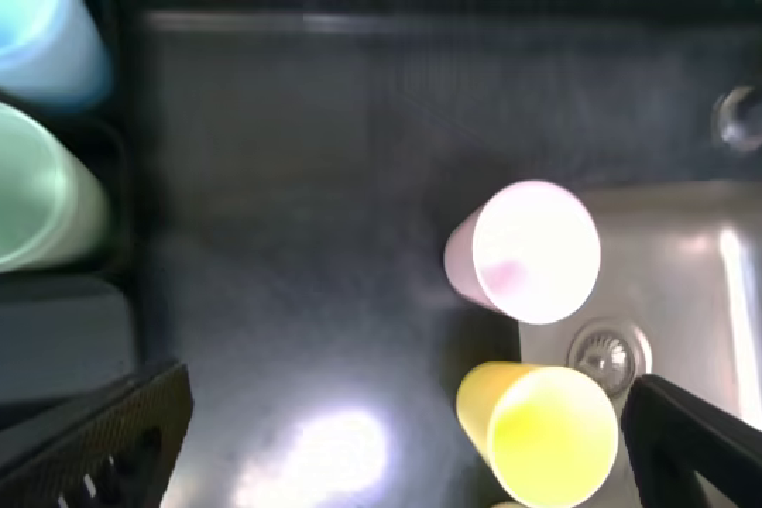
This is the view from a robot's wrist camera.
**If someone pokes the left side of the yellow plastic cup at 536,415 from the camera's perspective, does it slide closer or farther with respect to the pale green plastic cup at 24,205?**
Farther

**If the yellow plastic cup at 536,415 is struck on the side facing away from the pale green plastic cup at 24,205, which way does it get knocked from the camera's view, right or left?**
Left

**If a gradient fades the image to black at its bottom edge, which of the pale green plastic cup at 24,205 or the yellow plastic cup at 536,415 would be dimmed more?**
The yellow plastic cup

